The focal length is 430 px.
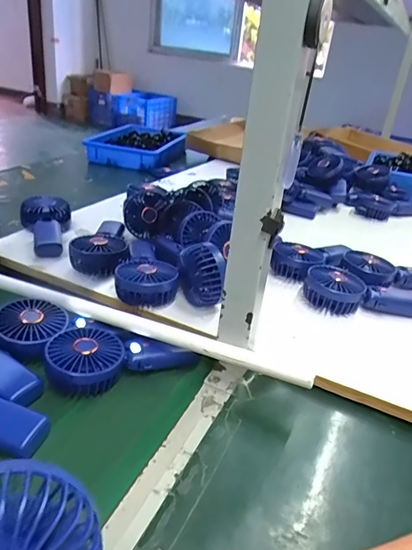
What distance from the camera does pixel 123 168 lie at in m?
1.251

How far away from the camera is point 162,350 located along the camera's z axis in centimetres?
52.9

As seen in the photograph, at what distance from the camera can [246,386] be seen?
0.513 meters

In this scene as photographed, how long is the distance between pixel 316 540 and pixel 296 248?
1.476ft

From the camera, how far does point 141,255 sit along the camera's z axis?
662mm

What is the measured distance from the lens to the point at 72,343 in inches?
19.65

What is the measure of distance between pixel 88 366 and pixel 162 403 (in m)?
0.104

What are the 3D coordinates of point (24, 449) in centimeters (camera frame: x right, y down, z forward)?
(-17.0, 16.3, 40.6)

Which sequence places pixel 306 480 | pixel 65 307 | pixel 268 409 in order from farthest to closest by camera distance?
pixel 65 307 → pixel 268 409 → pixel 306 480

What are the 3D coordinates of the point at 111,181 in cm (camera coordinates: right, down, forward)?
(-27.2, -26.9, 124.9)

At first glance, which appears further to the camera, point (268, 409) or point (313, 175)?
point (313, 175)

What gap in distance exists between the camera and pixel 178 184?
1.106 metres

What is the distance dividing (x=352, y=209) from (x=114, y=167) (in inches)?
26.40

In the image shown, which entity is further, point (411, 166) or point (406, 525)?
point (411, 166)

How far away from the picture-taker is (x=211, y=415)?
0.473 m

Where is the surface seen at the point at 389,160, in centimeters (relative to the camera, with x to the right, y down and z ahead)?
(52.1, -32.5, 123.5)

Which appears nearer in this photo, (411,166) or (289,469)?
(289,469)

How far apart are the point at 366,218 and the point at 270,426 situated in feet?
2.199

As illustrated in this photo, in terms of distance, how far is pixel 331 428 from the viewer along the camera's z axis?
1.539ft

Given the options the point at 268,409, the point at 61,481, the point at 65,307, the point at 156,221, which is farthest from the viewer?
the point at 156,221

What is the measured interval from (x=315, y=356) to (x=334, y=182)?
0.634 meters

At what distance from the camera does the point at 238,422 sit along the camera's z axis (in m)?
0.467

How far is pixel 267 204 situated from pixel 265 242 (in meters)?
0.038
